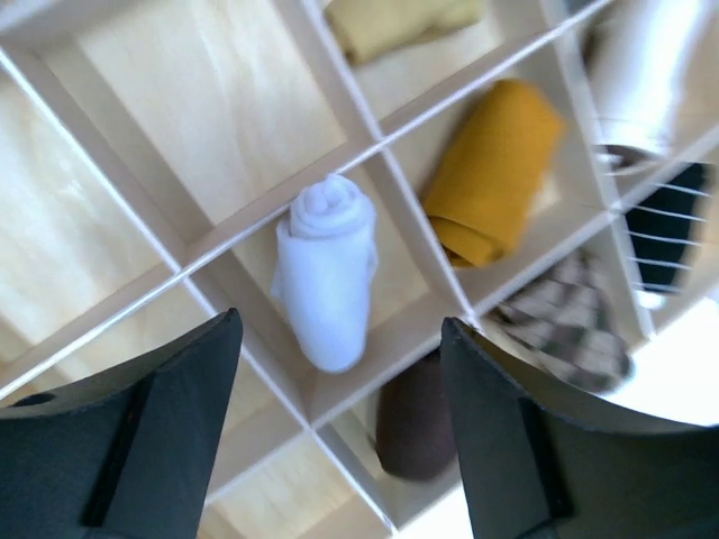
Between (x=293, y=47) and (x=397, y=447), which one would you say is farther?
(x=397, y=447)

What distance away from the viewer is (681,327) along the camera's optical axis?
0.38 metres

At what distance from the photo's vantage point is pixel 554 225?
27.1 centimetres

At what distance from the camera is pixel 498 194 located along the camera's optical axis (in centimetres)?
22.6

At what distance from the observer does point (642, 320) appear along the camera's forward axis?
293 millimetres

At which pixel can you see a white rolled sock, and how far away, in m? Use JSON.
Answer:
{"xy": [326, 270], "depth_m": 0.197}

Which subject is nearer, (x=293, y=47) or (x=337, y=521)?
(x=293, y=47)

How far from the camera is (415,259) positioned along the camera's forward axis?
27.5 centimetres

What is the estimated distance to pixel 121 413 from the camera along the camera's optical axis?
7.6 cm

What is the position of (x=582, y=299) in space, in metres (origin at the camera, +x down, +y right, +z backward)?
(0.016, 0.133, -0.259)

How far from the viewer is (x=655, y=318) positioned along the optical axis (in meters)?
0.31

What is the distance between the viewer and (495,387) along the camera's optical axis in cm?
8.9

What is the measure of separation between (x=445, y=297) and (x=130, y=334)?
179mm

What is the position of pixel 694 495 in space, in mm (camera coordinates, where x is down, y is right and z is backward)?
(21, 32, -41)

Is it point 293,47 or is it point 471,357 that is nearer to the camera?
point 471,357

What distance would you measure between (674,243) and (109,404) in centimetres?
32.6

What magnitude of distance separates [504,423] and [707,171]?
0.944ft

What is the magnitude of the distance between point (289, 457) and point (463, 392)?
213 mm
